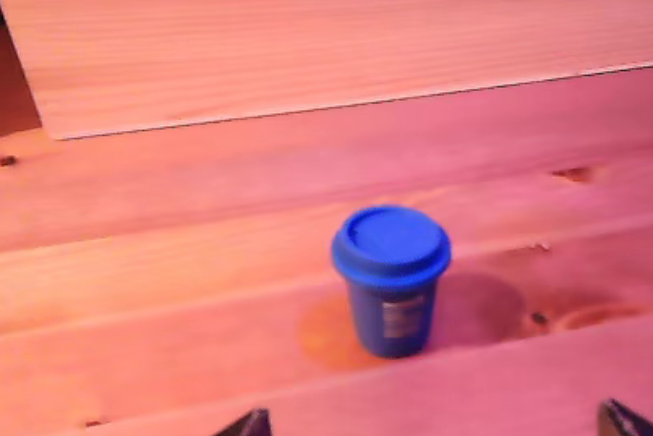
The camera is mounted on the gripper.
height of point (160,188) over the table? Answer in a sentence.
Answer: It's 0.0cm up.
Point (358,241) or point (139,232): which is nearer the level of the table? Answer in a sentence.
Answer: Point (139,232) is lower.
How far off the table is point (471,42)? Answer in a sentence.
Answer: It's 2.7cm up.
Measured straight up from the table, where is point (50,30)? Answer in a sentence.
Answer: Its height is 5.3cm.
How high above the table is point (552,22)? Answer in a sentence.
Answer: It's 3.3cm up.
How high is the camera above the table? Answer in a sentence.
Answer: The camera is at 17.6cm.
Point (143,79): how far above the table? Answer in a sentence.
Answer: It's 2.7cm up.
